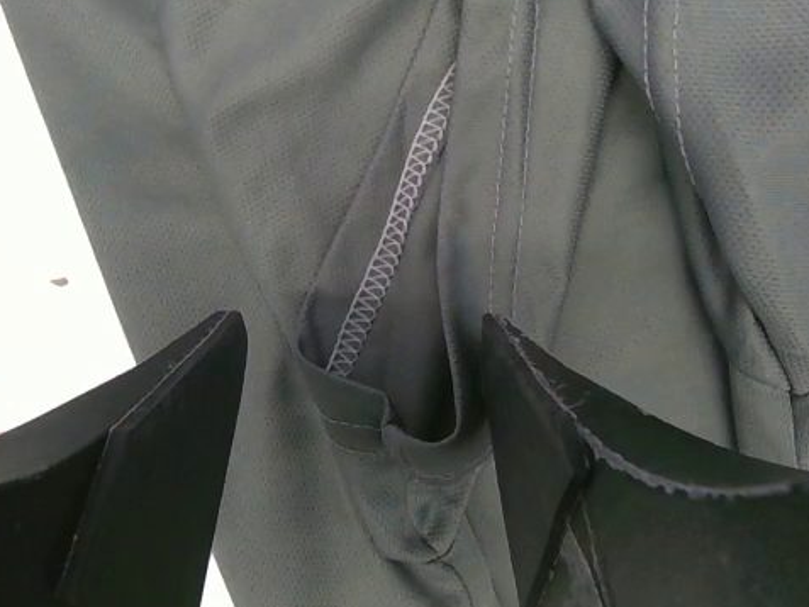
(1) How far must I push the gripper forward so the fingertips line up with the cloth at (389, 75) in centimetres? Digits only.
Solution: 6.0
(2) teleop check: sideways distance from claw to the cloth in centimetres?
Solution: 0.6 to the right
